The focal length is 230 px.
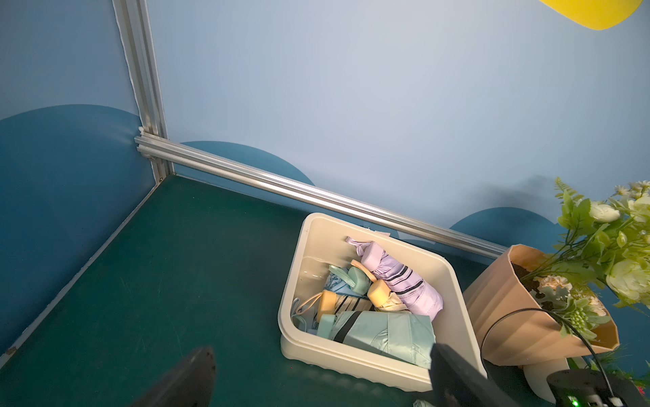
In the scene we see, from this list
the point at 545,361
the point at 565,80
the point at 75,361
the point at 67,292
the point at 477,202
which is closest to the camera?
the point at 75,361

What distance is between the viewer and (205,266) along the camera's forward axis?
0.414 meters

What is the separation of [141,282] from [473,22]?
63.6 centimetres

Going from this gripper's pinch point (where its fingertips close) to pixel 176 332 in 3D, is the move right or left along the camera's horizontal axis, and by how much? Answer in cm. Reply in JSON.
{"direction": "left", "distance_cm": 21.6}

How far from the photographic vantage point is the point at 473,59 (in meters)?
0.370

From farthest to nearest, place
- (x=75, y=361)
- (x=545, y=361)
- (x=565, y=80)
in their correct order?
(x=545, y=361), (x=565, y=80), (x=75, y=361)

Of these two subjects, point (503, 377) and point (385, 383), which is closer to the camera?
point (385, 383)

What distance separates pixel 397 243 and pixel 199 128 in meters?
0.457

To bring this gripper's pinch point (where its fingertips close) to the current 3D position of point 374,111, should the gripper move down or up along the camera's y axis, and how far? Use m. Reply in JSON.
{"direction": "up", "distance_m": 0.235}

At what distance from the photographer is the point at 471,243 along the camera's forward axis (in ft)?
1.967

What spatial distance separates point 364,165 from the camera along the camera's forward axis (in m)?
0.521

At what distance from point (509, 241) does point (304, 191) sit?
0.597m

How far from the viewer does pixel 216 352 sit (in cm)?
33.9

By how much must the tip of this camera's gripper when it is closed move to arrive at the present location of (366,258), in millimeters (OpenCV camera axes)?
(77, 20, 293)

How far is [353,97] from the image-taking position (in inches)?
16.65

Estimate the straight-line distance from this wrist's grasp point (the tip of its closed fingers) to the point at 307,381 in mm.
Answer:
318

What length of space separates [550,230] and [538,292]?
12.39 inches

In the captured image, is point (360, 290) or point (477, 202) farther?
point (477, 202)

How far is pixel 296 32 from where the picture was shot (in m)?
0.363

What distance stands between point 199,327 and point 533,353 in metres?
0.578

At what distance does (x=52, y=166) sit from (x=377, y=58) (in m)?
0.492

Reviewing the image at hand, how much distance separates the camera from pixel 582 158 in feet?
1.531

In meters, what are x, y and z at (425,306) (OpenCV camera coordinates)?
(0.166, 0.137, 0.363)

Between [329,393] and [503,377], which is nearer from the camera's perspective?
[329,393]

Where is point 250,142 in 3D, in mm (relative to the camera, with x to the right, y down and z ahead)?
(-156, -146, 496)

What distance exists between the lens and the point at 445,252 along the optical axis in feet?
2.073

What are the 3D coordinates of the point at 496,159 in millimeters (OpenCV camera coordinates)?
(374, -110, 486)
